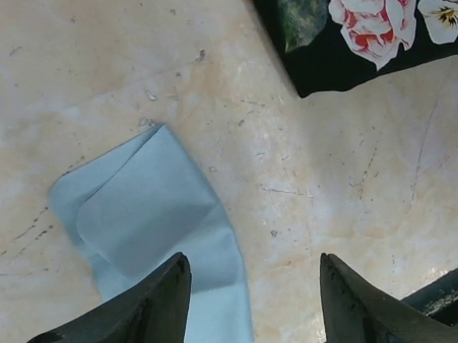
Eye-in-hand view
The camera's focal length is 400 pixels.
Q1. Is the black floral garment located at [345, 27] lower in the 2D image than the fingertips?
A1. No.

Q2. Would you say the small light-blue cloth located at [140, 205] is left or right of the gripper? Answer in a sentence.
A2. From the hand's current position, the small light-blue cloth is to the left.

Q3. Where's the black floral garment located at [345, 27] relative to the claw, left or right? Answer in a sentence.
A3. Relative to the gripper, the black floral garment is on the right.

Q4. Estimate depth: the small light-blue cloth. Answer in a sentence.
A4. Measured from the camera, the small light-blue cloth is 7.7 inches away.

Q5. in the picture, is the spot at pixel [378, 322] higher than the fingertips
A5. No.

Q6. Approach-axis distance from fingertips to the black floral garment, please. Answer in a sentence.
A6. To be level with the black floral garment, the gripper must still advance 4.4 inches.

